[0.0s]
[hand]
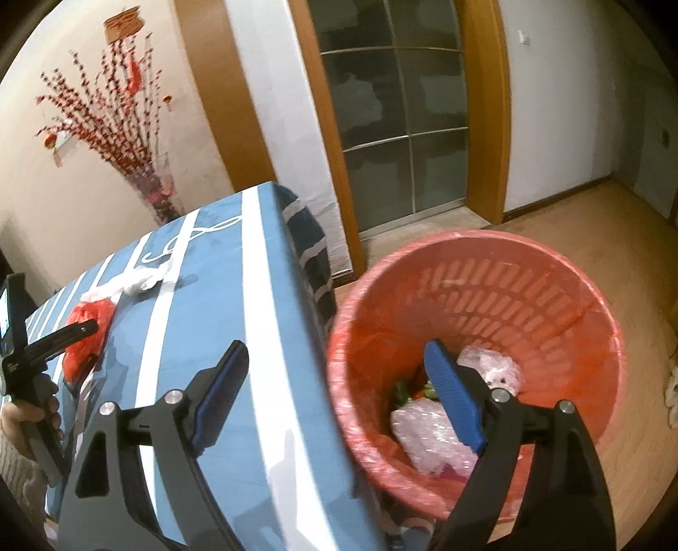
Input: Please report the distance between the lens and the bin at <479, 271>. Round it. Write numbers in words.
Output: Twenty-eight centimetres.
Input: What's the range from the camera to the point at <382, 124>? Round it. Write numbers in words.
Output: One hundred fourteen centimetres.
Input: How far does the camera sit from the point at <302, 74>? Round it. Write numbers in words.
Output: Sixty-seven centimetres.
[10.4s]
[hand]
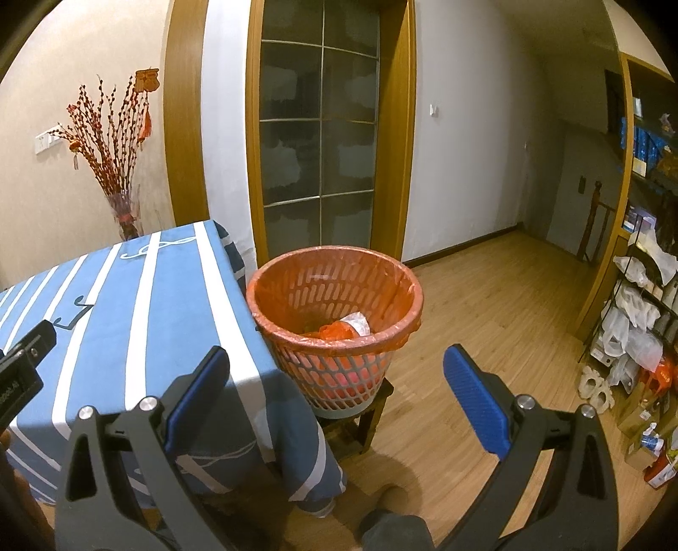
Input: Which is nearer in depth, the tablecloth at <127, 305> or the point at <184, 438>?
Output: The point at <184, 438>.
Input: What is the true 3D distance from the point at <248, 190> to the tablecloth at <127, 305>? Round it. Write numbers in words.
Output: Eighty-nine centimetres.
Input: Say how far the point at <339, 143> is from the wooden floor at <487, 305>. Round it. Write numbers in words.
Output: One hundred forty-eight centimetres.
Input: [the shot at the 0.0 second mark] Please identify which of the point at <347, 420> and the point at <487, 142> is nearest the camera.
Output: The point at <347, 420>.
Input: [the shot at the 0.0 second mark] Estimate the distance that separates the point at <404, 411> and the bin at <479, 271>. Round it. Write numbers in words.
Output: Eighteen centimetres.
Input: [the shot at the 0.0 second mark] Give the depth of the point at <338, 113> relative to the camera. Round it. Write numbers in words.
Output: One hundred five centimetres.
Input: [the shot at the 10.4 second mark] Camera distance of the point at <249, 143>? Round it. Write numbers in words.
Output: Ninety-eight centimetres.
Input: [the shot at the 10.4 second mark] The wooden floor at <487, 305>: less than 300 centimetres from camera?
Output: Yes.
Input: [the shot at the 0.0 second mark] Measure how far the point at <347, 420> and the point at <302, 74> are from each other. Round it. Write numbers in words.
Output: Ninety-three centimetres.
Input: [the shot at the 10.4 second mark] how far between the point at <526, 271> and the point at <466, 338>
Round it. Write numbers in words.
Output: One hundred thirty-nine centimetres.
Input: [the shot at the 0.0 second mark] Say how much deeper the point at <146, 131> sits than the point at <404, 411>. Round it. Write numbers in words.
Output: Twenty centimetres.
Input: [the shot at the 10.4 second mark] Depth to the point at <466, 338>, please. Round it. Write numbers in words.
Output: One hundred thirty-two centimetres.
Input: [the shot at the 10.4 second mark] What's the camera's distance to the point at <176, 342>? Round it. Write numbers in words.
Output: Twenty-seven centimetres.
